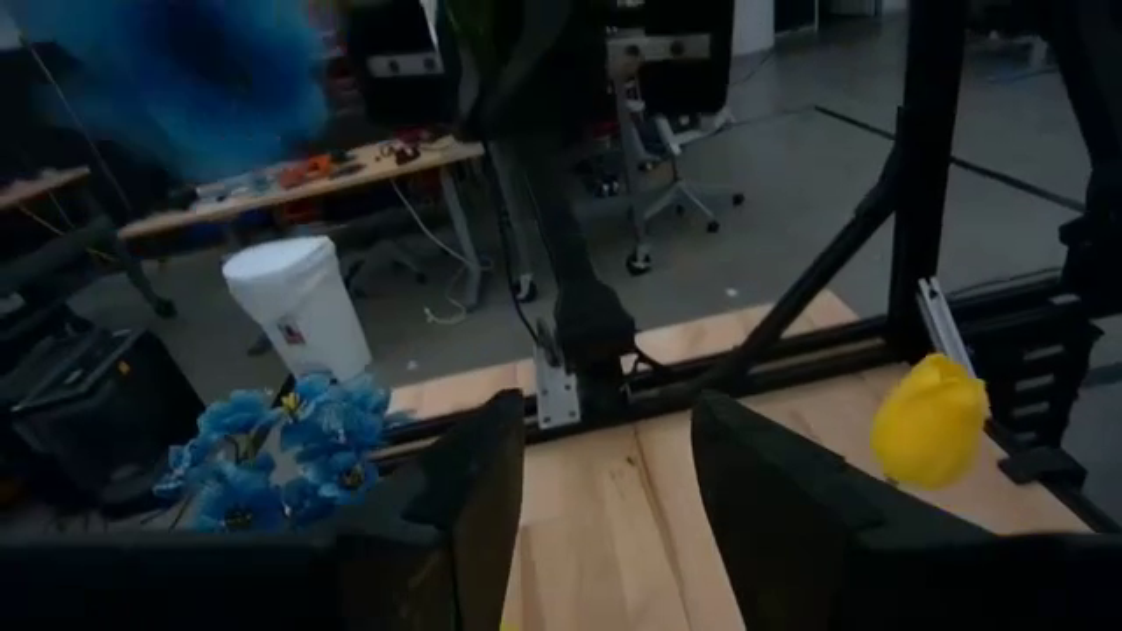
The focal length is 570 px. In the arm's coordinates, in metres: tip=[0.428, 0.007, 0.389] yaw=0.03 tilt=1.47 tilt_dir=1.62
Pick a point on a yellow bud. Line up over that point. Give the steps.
Yellow bud: pixel (928, 421)
Going straight down, the gripper lands: below the image
Gap right in the image ≈ 0.101 m
Gap up in the image ≈ 0.068 m
Image right, in the arm's axes = (cos(yaw), sin(yaw)) = (cos(0.03), sin(0.03)) = (1.000, 0.030)
Image up, in the arm's axes = (-sin(yaw), cos(yaw)) = (-0.030, 1.000)
Move = gap right · image right + gap up · image up = 0.101 · (1.000, 0.030) + 0.068 · (-0.030, 1.000) = (0.099, 0.071) m
New position = tip + move = (0.428, 0.007) + (0.099, 0.071) = (0.527, 0.078) m
Distance to move = √(0.099² + 0.071²) = 0.122 m
Lined up before the move (within 0.02 m)? 0.122 ≥ 0.02, so no
